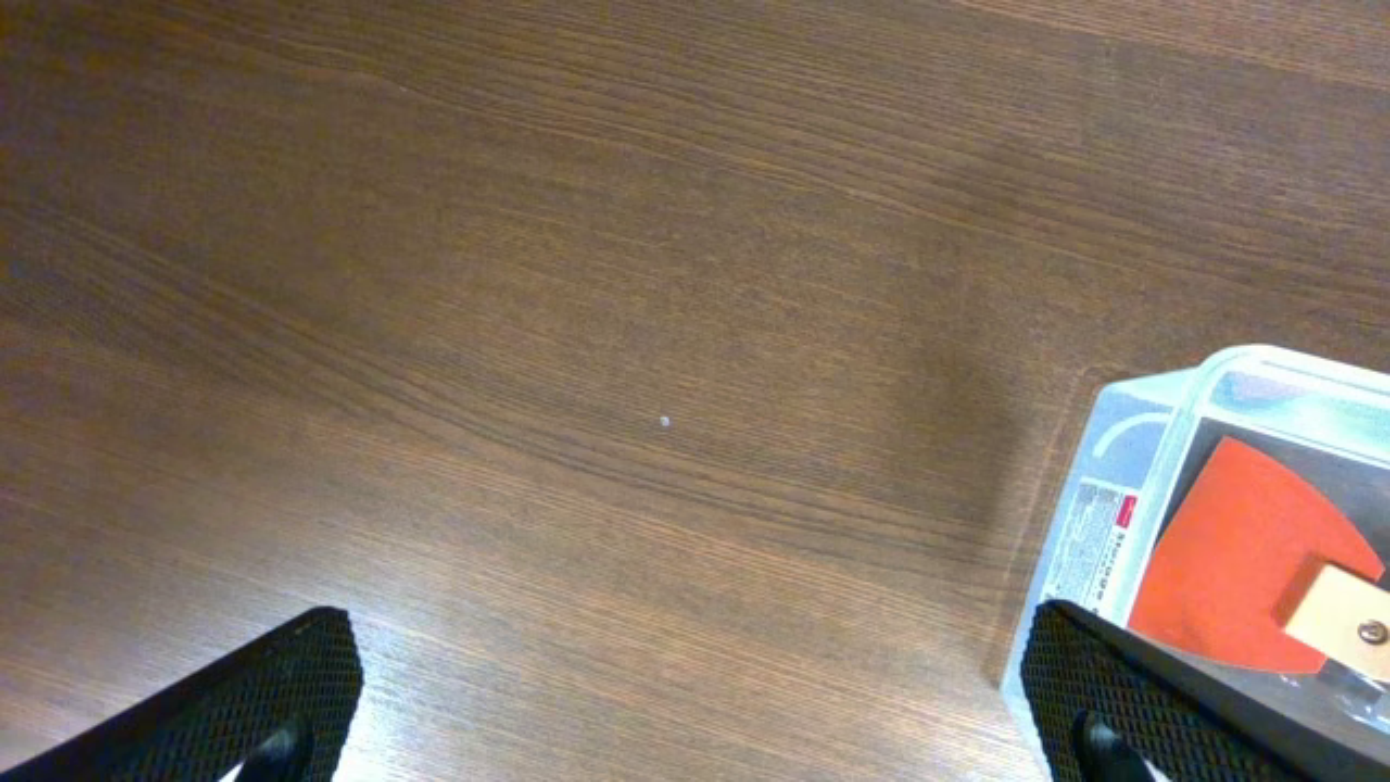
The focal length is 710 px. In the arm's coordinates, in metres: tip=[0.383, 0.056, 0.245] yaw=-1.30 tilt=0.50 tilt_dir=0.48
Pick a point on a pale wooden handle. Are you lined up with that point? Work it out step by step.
Pale wooden handle: pixel (1338, 620)
Going straight down, the gripper lands at: (753, 476)
Offset right in the image ≈ 0.243 m
Offset up in the image ≈ -0.053 m
Image right, in the arm's axes = (cos(yaw), sin(yaw)) = (cos(-1.30), sin(-1.30)) = (0.267, -0.964)
Image up, in the arm's axes = (-sin(yaw), cos(yaw)) = (0.964, 0.267)
Move = offset right × image right + offset up × image up = 0.243 × (0.267, -0.964) + (-0.053) × (0.964, 0.267) = (0.014, -0.248) m
New position = tip + move = (0.383, 0.056) + (0.014, -0.248) = (0.397, -0.192) m
Distance to move = √(0.014² + (-0.248)²) = 0.248 m
Lined up (within 0.02 m)? 0.248 ≥ 0.02, so no
